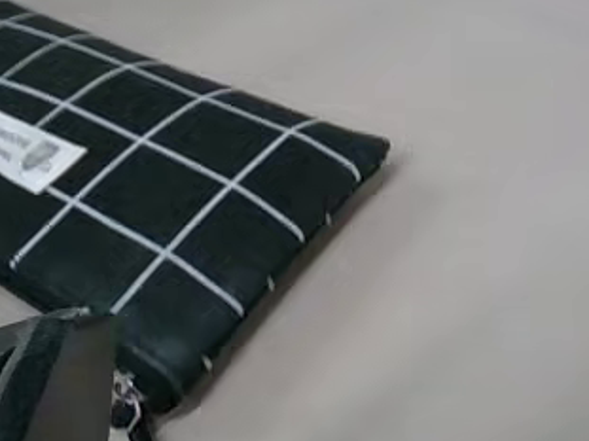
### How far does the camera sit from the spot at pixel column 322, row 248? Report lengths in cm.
Roughly 24.1 cm

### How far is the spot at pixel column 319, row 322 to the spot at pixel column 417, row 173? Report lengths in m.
Roughly 0.073 m

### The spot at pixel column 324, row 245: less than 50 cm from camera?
Yes

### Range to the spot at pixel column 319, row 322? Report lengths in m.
Roughly 0.220 m

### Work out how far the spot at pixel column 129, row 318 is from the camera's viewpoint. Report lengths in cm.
Roughly 19.8 cm

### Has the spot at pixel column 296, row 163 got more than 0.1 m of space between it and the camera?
Yes

